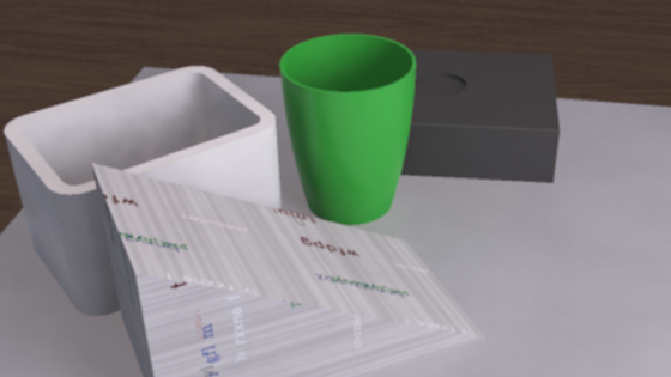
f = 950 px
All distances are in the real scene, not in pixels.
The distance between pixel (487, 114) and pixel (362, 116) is 0.107 m.
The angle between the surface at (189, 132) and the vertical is 0 degrees.
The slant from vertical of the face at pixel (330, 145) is 6 degrees.
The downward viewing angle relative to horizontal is 33 degrees.
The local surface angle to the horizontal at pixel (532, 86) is 0 degrees.
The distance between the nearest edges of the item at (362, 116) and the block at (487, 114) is 0.008 m.
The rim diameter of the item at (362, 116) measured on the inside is 0.067 m.
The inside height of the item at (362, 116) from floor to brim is 0.083 m.
